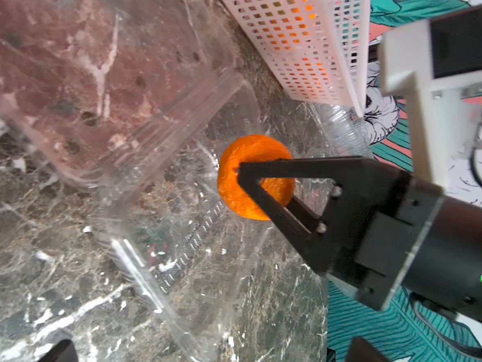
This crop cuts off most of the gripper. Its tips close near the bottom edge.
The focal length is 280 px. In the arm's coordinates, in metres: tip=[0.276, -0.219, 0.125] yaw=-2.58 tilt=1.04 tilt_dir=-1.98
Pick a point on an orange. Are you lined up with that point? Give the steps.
Orange: at (255, 147)
Where the gripper would land if lowered straight down: (52, 295)
Offset right in the picture ≈ 0.097 m
Offset up in the picture ≈ 0.086 m
Picture right, in the arm's axes = (cos(yaw), sin(yaw)) = (cos(-2.58), sin(-2.58)) = (-0.846, -0.533)
Picture up, in the arm's axes = (-sin(yaw), cos(yaw)) = (0.533, -0.846)
Move = offset right × picture right + offset up × picture up = 0.097 × (-0.846, -0.533) + 0.086 × (0.533, -0.846) = (-0.036, -0.124) m
Goal = tip + move = (0.276, -0.219) + (-0.036, -0.124) = (0.240, -0.343) m
Distance to move = √((-0.036)² + (-0.124)²) = 0.129 m
Lined up (within 0.02 m)? 0.129 ≥ 0.02, so no
